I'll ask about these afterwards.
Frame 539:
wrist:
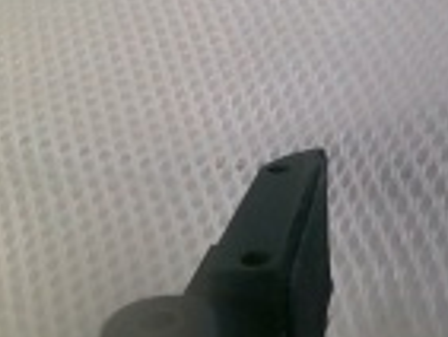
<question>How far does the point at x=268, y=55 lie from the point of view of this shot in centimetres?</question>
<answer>20.2 cm.</answer>
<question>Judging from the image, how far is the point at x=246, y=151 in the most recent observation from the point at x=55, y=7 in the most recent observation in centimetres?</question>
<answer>10.3 cm.</answer>
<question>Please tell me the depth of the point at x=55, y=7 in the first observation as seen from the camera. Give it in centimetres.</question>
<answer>24.8 cm.</answer>
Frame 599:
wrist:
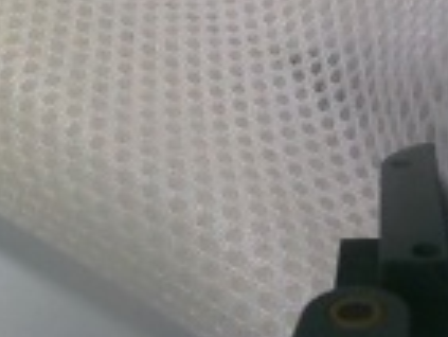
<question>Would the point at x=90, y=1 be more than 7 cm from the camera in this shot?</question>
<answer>Yes.</answer>
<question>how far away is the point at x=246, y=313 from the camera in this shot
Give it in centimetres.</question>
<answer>10.8 cm.</answer>
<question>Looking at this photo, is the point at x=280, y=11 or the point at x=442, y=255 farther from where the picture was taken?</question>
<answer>The point at x=280, y=11.</answer>
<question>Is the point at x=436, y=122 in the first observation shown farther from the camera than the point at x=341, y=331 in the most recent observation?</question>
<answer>Yes.</answer>
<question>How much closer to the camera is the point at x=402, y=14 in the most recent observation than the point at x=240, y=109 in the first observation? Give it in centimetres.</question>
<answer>5.0 cm.</answer>
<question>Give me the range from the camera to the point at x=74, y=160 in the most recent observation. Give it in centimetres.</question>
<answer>12.6 cm.</answer>
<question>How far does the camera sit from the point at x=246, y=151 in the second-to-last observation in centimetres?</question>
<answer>17.9 cm.</answer>
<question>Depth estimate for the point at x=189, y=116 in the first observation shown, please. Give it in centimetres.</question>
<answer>19.5 cm.</answer>
